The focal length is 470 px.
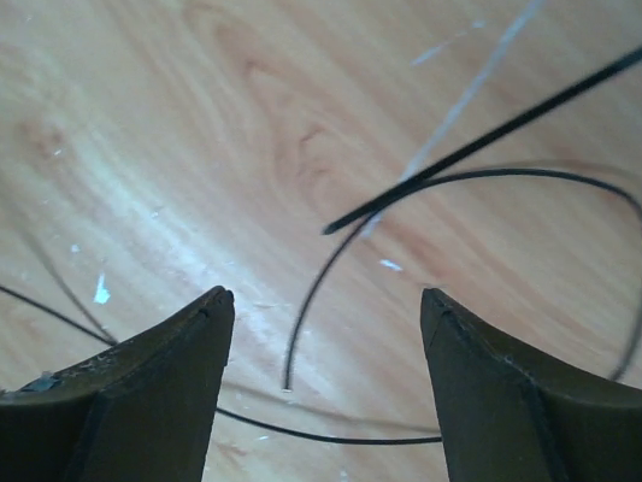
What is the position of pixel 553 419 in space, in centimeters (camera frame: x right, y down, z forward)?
(3.1, 2.4, 6.1)

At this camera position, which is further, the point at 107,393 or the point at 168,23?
the point at 168,23

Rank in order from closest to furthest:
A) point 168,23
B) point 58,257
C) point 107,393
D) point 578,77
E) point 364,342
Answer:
point 107,393
point 578,77
point 168,23
point 364,342
point 58,257

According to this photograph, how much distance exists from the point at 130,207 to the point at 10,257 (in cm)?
8.6

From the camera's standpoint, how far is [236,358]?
25.5 centimetres

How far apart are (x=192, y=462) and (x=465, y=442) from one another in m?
0.062

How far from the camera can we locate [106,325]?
0.266 m

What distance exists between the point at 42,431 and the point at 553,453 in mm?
63

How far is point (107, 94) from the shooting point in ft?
0.741

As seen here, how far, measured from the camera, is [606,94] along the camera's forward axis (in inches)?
7.27

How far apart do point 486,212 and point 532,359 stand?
130 mm

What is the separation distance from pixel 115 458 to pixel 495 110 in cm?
18.4

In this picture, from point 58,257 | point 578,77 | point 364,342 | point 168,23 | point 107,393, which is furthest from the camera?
point 58,257

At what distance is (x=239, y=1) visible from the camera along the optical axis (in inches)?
7.95

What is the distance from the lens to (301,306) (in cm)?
23.9

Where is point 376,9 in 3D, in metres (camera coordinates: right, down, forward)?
(0.023, -0.096, 0.192)

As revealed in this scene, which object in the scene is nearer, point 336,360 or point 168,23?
point 168,23

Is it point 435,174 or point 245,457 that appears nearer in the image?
point 435,174

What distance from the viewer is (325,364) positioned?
0.246 meters

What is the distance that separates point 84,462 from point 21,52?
23.6 centimetres

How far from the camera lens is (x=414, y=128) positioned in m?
0.203

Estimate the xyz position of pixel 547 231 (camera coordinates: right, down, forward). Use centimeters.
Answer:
(10.0, -0.4, 20.5)

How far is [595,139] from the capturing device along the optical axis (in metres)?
0.190
